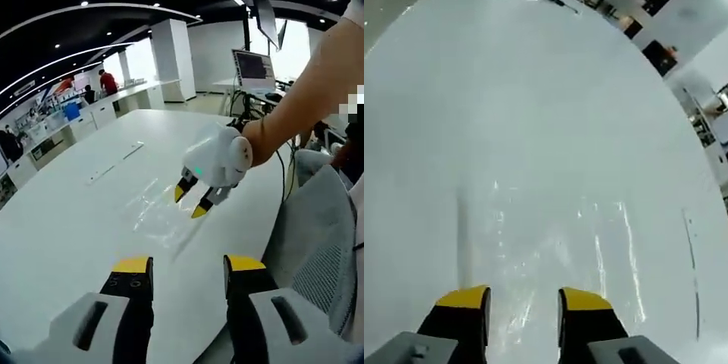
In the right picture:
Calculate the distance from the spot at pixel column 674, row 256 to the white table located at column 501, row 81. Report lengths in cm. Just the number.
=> 38.3
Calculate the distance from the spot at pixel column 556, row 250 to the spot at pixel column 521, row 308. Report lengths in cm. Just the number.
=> 6.3
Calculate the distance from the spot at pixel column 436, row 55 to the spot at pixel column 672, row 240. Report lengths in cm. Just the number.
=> 46.4
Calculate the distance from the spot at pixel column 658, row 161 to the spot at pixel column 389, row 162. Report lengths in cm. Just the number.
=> 44.8
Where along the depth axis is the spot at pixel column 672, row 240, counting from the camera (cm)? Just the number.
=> 30.9
